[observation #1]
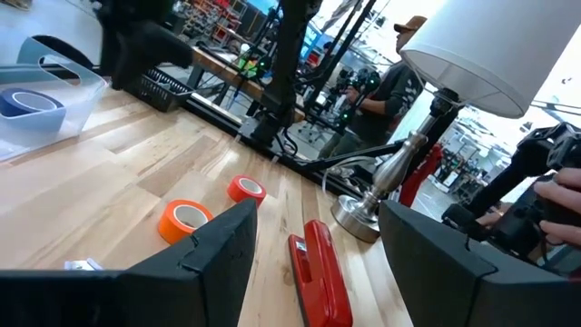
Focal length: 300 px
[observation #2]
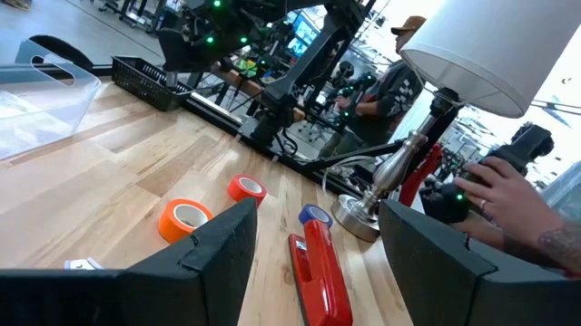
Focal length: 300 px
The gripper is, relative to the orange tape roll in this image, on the right.
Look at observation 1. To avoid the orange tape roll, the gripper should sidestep right.
